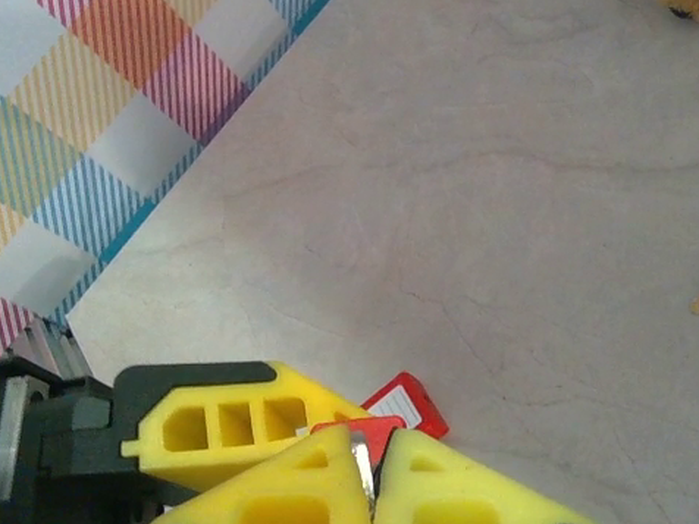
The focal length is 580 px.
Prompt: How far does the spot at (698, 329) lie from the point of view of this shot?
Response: 11.0 inches

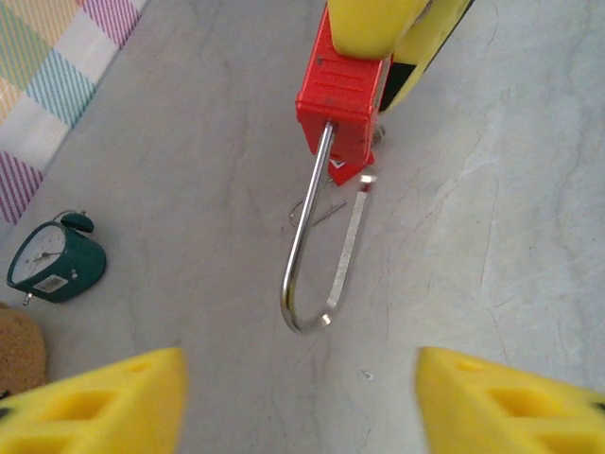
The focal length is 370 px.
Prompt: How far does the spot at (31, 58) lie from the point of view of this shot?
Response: 21.2 inches

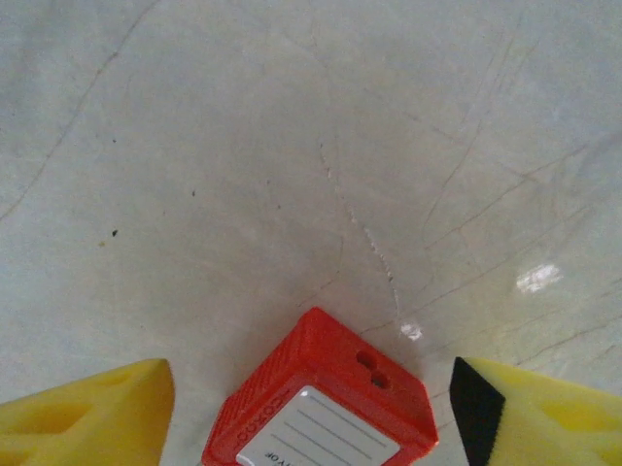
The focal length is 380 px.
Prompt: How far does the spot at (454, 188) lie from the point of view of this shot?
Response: 3.4 inches

